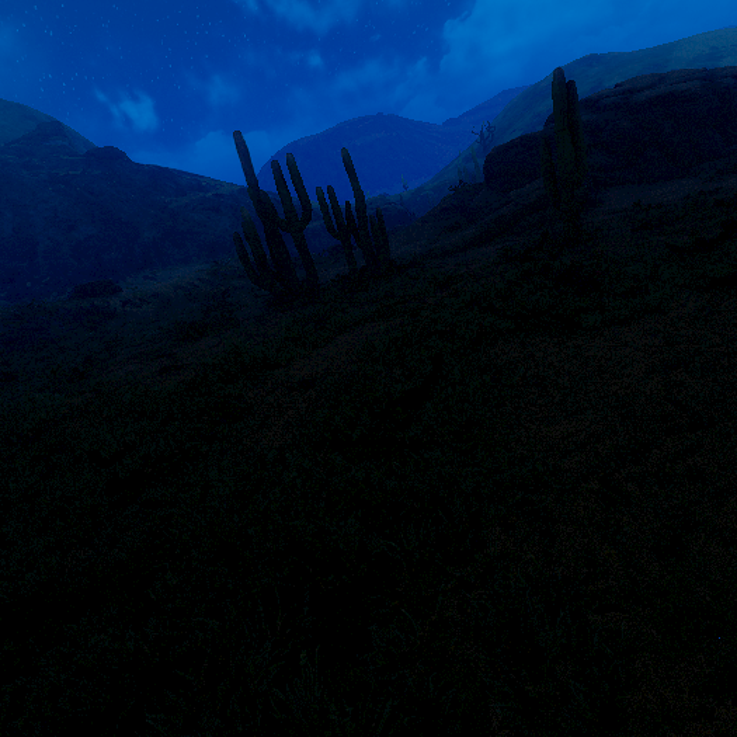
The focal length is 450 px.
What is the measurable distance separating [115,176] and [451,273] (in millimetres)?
51790

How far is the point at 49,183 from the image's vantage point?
4446 centimetres

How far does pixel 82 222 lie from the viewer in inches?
1597

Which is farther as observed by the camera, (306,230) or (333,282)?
(306,230)

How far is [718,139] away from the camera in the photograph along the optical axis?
17111 mm

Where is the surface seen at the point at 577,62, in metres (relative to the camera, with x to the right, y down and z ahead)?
(37.19, -54.32, 77.80)

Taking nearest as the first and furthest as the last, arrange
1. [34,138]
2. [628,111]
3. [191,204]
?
[628,111] < [191,204] < [34,138]

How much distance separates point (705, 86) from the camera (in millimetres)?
17883

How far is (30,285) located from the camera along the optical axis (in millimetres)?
34282

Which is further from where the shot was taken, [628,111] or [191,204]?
[191,204]

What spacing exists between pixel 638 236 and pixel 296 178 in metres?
9.93

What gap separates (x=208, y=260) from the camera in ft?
130

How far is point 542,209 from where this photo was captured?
15.8 meters

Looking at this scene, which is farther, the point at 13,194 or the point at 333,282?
the point at 13,194

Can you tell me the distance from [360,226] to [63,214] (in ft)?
132

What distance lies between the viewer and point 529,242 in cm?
1182

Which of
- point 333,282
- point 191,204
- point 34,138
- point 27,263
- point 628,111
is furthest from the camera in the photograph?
point 34,138

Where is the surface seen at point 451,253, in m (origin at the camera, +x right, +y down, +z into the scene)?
(2.79, -3.87, 14.92)

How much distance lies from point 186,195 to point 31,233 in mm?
15796

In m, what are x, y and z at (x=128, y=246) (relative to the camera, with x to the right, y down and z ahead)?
(-21.48, -10.98, 39.99)

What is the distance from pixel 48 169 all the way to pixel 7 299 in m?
25.0

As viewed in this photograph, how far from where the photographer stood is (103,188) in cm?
4492

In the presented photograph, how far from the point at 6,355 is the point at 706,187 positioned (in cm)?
2497
